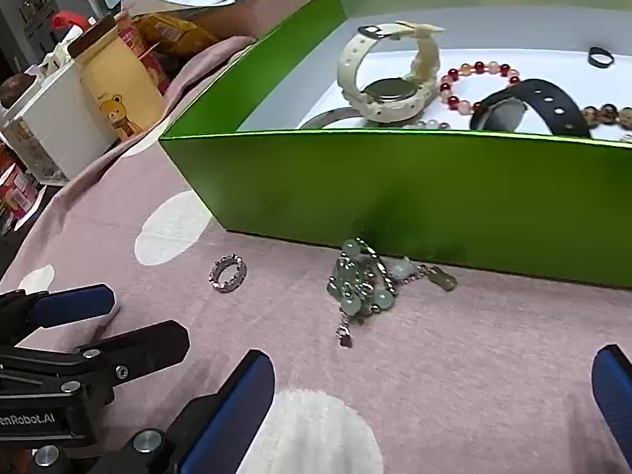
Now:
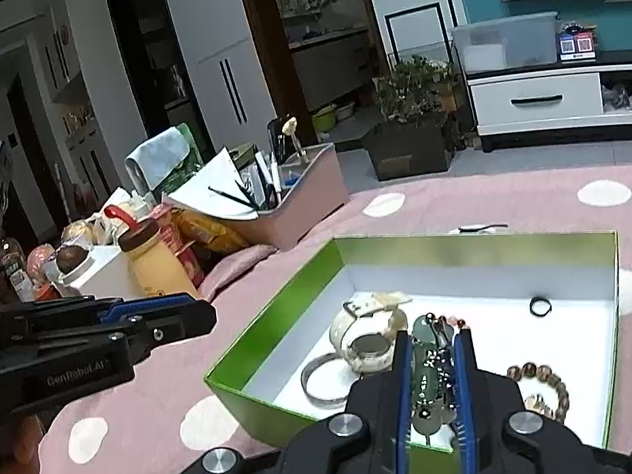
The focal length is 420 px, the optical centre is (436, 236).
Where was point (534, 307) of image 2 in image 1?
[594, 57]
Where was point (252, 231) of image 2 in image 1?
[227, 21]
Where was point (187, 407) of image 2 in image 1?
[145, 217]
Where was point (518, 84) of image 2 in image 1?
out of view
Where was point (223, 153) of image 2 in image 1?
out of view
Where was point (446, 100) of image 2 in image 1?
out of view
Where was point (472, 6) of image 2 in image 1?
out of view
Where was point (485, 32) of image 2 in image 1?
out of view
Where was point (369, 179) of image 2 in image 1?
hidden
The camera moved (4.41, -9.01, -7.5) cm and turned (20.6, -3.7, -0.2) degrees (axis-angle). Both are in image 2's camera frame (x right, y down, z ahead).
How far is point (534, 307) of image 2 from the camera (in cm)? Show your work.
Same point in image 1: (594, 57)
Lens distortion: too large to triangulate
Depth ≈ 36.4 cm
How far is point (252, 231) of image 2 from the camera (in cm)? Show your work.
Same point in image 1: (227, 21)
Lens distortion: too large to triangulate
Depth ≈ 58.2 cm
